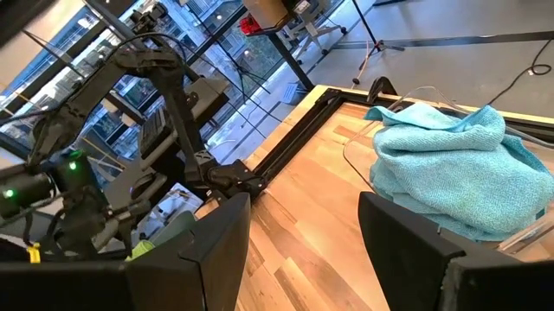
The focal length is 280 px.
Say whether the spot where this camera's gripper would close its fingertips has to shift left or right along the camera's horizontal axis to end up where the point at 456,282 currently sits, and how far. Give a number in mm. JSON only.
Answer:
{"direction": "right", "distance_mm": 24}

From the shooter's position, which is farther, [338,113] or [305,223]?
[338,113]

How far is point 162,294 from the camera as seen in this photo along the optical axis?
0.043 m

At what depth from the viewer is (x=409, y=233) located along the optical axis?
0.234ft

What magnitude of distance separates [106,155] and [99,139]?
0.285m

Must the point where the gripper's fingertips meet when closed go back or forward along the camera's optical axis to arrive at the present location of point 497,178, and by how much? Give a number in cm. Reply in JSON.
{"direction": "forward", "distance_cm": 18.0}

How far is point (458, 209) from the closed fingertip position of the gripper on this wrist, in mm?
254

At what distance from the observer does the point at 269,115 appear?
3.149 meters

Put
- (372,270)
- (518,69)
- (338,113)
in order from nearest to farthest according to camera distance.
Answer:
(372,270), (338,113), (518,69)

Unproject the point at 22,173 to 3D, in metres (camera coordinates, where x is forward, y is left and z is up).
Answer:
(0.425, 0.398, -0.027)

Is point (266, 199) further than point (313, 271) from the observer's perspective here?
Yes

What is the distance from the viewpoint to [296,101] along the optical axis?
296.3 centimetres

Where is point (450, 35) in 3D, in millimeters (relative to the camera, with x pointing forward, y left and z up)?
(2095, -1269, 905)

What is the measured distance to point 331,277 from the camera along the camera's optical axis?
441mm

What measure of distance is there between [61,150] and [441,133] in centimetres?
56.1

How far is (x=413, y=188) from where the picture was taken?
311mm

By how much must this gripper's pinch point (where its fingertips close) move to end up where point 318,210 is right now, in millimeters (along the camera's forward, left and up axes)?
(443, -62, -89)

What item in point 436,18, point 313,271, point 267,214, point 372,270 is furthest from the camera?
point 436,18

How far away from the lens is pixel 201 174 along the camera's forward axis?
2.077ft

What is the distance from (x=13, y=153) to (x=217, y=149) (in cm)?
206.6

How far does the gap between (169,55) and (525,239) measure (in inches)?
26.29

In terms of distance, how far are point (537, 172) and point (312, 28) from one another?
11.112ft

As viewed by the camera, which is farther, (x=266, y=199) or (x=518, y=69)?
(x=518, y=69)

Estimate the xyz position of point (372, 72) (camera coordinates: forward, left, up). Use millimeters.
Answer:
(2444, -790, 731)

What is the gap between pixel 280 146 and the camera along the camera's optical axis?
0.769 m

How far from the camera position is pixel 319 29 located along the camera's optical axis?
3.382m

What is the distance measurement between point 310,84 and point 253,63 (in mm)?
1141
